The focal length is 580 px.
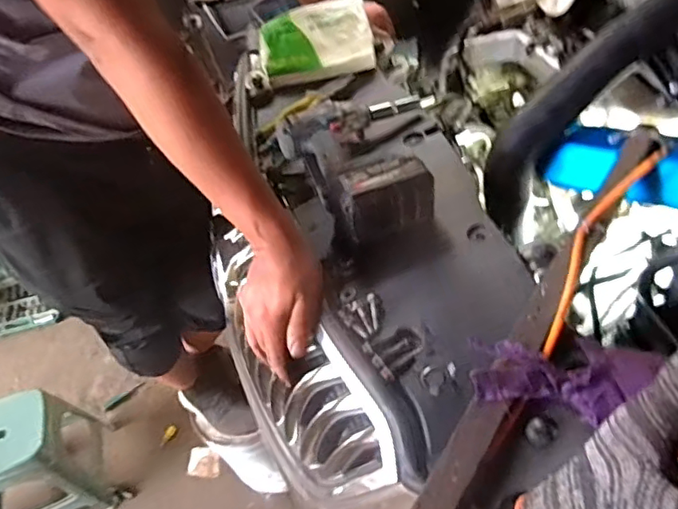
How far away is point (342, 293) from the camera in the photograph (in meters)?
0.644

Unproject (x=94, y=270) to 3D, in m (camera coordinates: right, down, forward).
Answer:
(-0.371, 0.026, 0.910)

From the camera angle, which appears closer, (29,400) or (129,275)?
(129,275)

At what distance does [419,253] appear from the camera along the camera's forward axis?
666 mm

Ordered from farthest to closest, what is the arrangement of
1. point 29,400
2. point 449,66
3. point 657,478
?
point 29,400
point 449,66
point 657,478

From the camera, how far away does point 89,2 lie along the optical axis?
54.7 cm

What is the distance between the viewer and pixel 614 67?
695 mm

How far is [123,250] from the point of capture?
3.028ft

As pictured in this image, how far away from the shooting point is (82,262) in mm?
886

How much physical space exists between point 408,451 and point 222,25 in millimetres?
2286

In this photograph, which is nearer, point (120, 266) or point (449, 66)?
point (120, 266)

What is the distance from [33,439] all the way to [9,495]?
210 millimetres

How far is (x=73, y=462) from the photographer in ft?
5.405

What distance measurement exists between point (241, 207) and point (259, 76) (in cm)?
41.3

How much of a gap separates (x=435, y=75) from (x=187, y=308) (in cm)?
77.9

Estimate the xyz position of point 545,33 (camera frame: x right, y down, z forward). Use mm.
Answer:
(365, -388, 1019)

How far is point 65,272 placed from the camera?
88.5 cm

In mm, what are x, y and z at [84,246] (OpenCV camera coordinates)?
(-370, -10, 874)

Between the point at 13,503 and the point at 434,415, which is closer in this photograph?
the point at 434,415

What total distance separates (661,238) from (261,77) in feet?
2.123

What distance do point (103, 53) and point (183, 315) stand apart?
2.081ft

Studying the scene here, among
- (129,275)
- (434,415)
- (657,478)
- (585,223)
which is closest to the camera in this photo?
(657,478)

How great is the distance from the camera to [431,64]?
1.411 metres
